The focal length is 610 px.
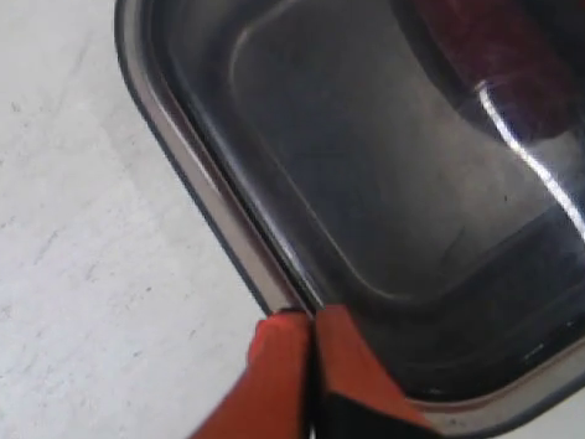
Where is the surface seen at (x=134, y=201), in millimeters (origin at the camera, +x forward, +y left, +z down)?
(231, 59, -7)

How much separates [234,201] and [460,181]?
99 millimetres

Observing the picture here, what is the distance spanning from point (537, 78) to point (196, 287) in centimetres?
14.4

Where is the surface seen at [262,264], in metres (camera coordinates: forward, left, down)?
(0.162, 0.008, 0.012)

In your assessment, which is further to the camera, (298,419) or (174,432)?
(174,432)

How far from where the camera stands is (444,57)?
222 mm

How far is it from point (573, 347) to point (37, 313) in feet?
0.601

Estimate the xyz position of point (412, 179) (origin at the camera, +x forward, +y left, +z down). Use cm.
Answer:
(22.5, -4.4, -1.5)

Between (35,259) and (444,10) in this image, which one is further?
(35,259)

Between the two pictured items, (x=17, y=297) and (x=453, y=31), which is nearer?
(x=453, y=31)

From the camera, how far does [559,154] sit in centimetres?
22.2

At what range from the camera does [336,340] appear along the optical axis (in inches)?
3.98

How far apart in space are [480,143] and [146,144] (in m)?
0.125

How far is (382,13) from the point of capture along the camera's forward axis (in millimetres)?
224

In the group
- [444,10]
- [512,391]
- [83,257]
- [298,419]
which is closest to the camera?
[298,419]

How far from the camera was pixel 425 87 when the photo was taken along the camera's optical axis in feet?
0.735

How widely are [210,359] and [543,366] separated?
0.121m

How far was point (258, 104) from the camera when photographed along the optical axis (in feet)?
0.743

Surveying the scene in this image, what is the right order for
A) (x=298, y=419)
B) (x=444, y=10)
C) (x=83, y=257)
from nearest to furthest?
(x=298, y=419), (x=444, y=10), (x=83, y=257)

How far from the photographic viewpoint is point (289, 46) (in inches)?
8.89

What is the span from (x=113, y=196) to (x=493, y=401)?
151mm

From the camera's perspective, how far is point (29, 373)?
0.234m

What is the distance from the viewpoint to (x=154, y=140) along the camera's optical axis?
0.231 m
